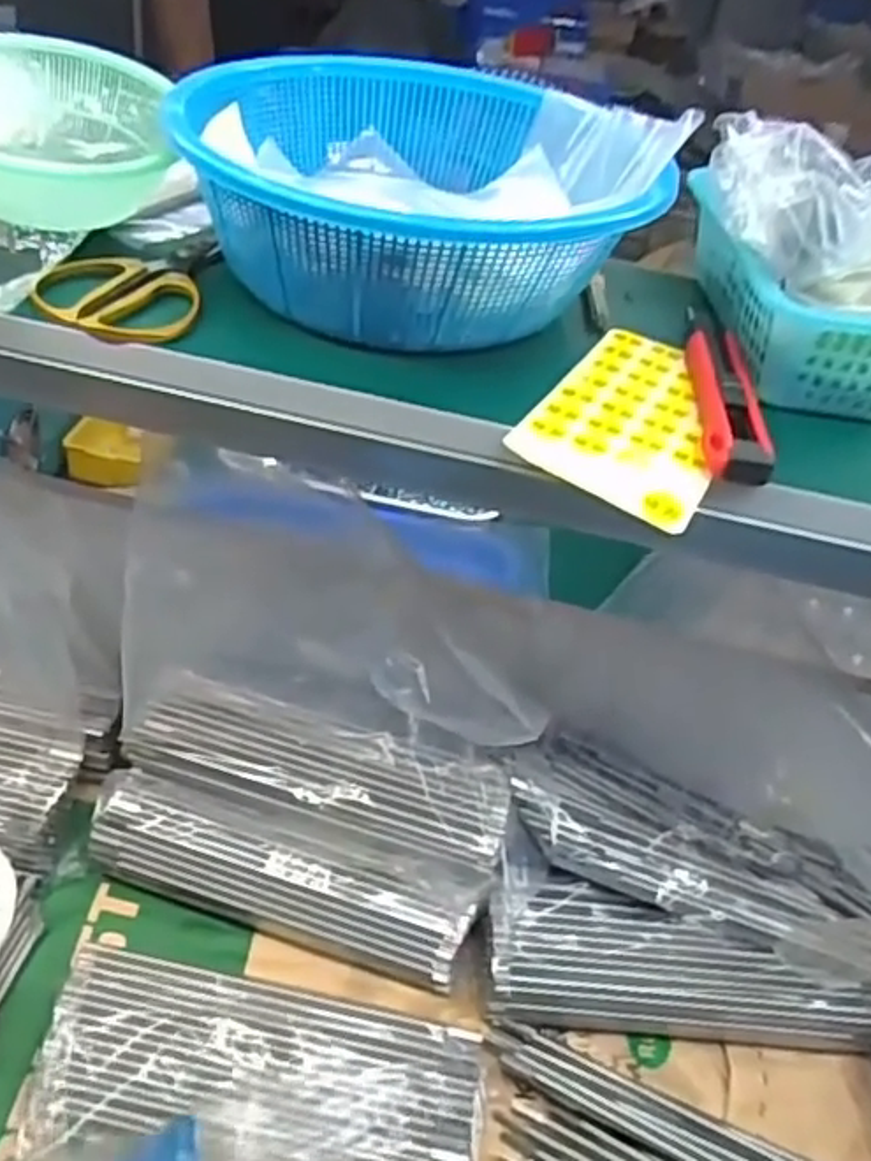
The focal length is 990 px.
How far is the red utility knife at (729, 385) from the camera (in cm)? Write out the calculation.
Edges: (705, 312), (740, 484)
Physical size across the line of sight: about 9.3 cm
Apparent size = sqrt((740 - 705)^2 + (484 - 312)^2) = 176 px
Distance from the camera = focal length * physical size / apparent size = 990 * 9.3 / 176 = 52.3 cm
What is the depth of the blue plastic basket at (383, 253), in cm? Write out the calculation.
Edges: (162, 119), (681, 183)
Physical size across the line of sight: about 30.1 cm
Apparent size = sqrt((681 - 162)^2 + (183 - 119)^2) = 523 px
Distance from the camera = focal length * physical size / apparent size = 990 * 30.1 / 523 = 57.0 cm
